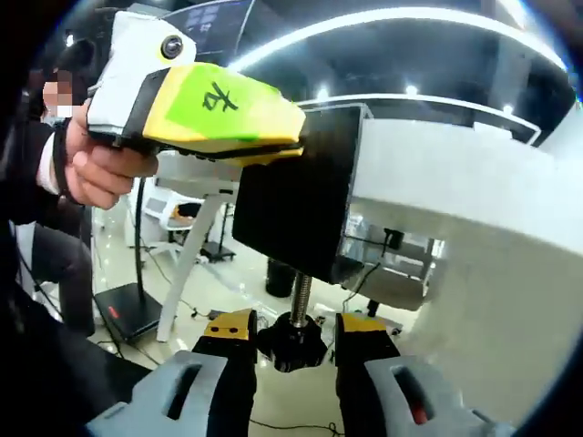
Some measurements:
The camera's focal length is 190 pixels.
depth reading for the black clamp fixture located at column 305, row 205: 0.06 m
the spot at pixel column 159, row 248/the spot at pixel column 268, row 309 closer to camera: the spot at pixel column 268, row 309
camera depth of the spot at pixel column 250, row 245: 0.07 m
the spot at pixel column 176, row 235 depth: 1.50 m
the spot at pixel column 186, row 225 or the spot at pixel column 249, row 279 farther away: the spot at pixel column 249, row 279
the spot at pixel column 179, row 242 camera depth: 1.51 m
